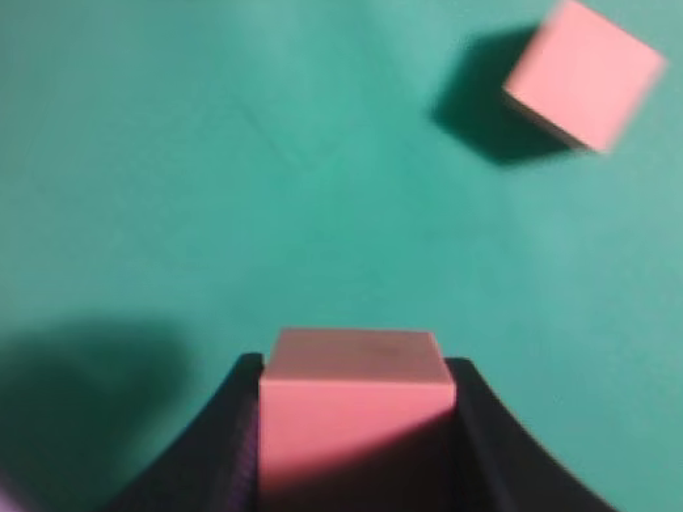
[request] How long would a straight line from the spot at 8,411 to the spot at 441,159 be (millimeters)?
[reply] about 194 mm
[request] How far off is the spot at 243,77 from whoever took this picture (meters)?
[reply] about 0.219 m
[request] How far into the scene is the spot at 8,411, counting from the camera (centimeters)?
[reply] about 26.1 cm
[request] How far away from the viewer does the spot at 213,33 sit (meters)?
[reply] about 0.218 m
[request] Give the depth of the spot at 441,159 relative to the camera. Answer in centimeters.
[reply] about 21.3 cm
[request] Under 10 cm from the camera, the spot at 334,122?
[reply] no
